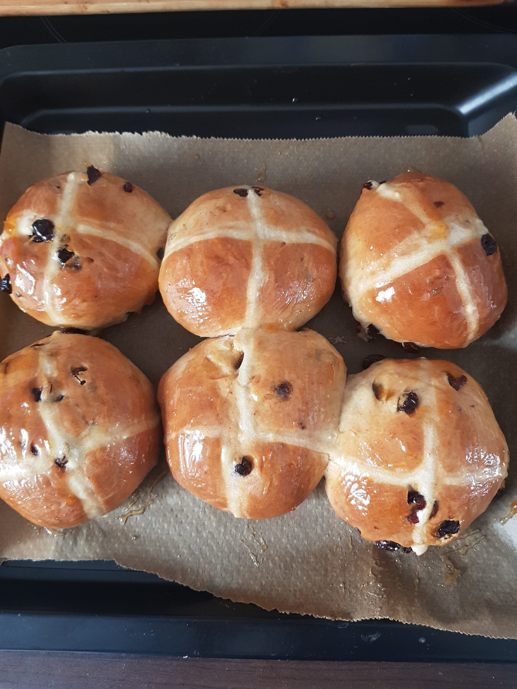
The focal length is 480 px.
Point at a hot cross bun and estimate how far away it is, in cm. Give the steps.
Location: (415, 453)
Endpoints: (395, 548), (434, 361)
Span in the image = sqrt((434 - 395)**2 + (548 - 361)**2) = 191 px
Physical span ~ 10.2 cm
Distance from the camera = focal length * physical span / span in the image = 480 * 10.2 / 191 = 25.6 cm
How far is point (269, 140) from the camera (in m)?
0.325
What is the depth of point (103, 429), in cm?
26.1
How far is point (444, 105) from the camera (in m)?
0.332
